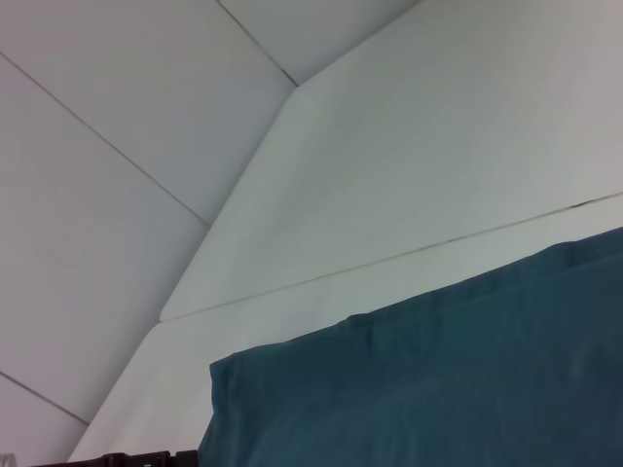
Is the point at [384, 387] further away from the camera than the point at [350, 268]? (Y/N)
N

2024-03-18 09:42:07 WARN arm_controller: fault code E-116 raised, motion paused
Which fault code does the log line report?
The log line reports fault code E-116.

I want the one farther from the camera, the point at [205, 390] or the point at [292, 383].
the point at [205, 390]

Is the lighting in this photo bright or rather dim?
Rather dim

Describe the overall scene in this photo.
A piece of dark teal fabric with a seam or hem along its top edge fills the lower right of the view. Behind it are plain pale surfaces crossed by thin lines, seen at a tilted angle. A small dark object pokes in at the bottom left corner.

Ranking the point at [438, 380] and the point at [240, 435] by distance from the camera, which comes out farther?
the point at [240, 435]

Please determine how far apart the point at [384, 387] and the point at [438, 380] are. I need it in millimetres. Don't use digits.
fifty-two millimetres

